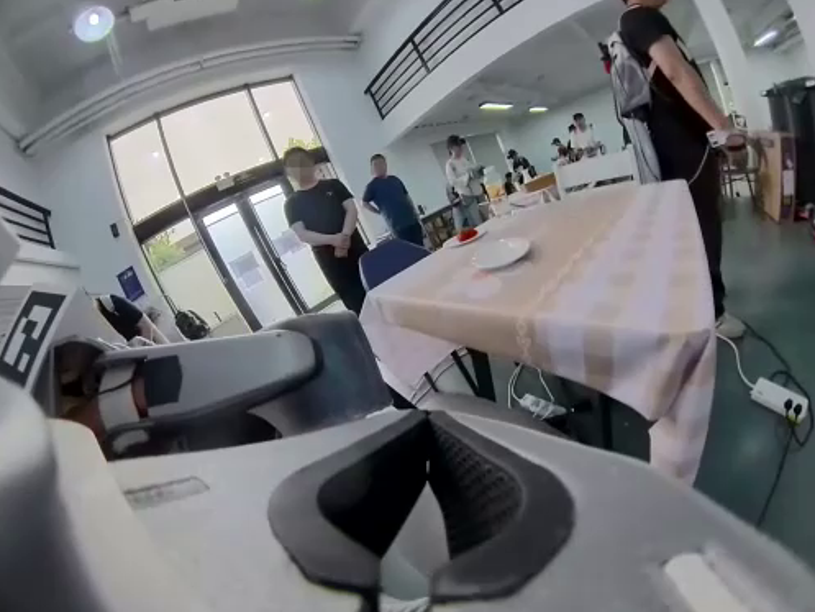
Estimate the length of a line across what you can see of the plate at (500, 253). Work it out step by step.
Physical size ≈ 11.9 cm
Edges: (474, 263), (530, 244)
Size in pixels = √((530 − 474)² + (263 − 244)²) = 59 px
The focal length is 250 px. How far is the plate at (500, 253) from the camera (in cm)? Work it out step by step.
Depth = focal length × physical size / size in pixels = 250 × 11.9 / 59 = 50.4 cm
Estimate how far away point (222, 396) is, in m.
0.074
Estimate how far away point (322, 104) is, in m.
3.689
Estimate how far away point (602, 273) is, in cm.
28.8
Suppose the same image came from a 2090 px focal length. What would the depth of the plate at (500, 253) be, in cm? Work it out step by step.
Depth = focal length × physical size / size in pixels = 2090 × 11.9 / 59 = 421.5 cm
